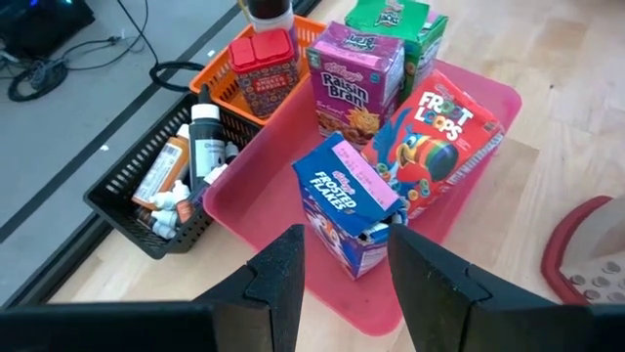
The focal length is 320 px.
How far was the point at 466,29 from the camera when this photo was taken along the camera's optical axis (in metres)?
0.421

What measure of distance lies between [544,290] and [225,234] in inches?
11.79

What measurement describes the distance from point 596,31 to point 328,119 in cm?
37.0

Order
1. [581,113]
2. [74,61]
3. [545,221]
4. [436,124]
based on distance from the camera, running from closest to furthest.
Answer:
1. [436,124]
2. [545,221]
3. [581,113]
4. [74,61]

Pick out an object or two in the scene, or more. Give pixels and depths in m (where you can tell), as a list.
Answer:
- orange basket (307, 33)
- pink tray (264, 204): 0.332 m

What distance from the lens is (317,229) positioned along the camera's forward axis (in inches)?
10.51

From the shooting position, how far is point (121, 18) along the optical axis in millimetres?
1908

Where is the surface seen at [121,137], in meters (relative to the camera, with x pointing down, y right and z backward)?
(-0.195, -0.901, -1.462)

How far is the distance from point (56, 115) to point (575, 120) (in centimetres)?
203.8

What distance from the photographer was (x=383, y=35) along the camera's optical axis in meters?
0.260

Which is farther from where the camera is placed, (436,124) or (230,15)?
(230,15)

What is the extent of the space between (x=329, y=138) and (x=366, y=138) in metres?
0.108

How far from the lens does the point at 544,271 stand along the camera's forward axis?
0.275 m

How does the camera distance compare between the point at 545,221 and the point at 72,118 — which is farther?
the point at 72,118

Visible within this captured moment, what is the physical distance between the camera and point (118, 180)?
1.041ft

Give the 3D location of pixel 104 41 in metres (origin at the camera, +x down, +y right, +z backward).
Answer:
(-0.800, -1.222, -1.820)

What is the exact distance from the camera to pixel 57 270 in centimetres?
30.7

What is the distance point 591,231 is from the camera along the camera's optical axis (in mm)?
259
